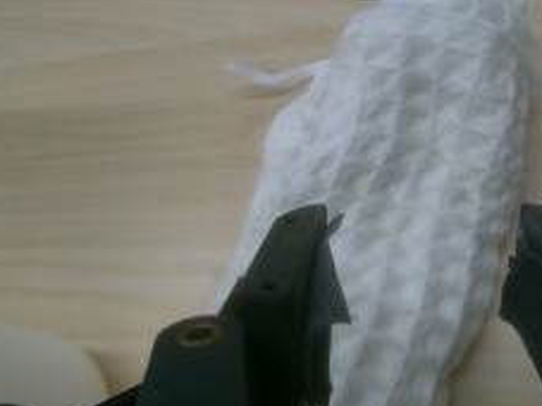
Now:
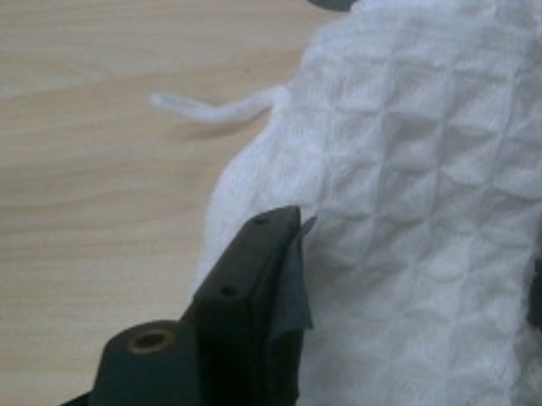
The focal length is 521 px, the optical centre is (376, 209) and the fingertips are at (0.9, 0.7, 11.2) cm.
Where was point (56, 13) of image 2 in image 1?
out of view
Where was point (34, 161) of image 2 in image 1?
[123, 101]
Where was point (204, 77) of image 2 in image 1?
[256, 44]
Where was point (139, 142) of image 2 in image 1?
[207, 91]
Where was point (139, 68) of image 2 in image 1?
[208, 36]
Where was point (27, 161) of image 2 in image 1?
[117, 101]
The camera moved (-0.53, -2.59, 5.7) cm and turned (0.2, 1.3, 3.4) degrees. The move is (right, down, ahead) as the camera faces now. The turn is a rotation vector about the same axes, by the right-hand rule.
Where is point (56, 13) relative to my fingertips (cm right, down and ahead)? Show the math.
Same point in image 1: out of view, so can't triangulate
Depth ≈ 21.1 cm
Right of the camera ≈ -13.1 cm
Down from the camera ≈ -8.1 cm
From the fingertips = (right, down, depth) - fingertips = (-13.1, -8.1, 21.1) - (0.9, 0.7, 11.2) = (-14.0, -8.8, 9.9) cm
Would closing now pinch that exact spot? no
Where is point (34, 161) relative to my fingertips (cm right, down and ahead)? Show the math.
Same point in image 1: (123, 101)
Lens distortion: small
Without the rotation = (123, 101) rotated by (-0.2, -1.3, -3.4) degrees = (102, 117)
Parallax in x = 102 - 34 = 68 px
Pixels from centre = 102 - 376 = -274 px
Depth = (focal length · move right - pixels from centre · move ahead) / parallax = (521 · (-0.53) - (-274) · 5.7) / 68 = (-276.13 - (-1561.8)) / 68 = 1285.67 / 68 = 18.9 cm
Right of the camera ≈ -12.6 cm
Down from the camera ≈ -1.8 cm
From the fingertips = (right, down, depth) - fingertips = (-12.6, -1.8, 18.9) - (0.9, 0.7, 11.2) = (-13.5, -2.5, 7.7) cm
Would closing now pinch that exact spot? no
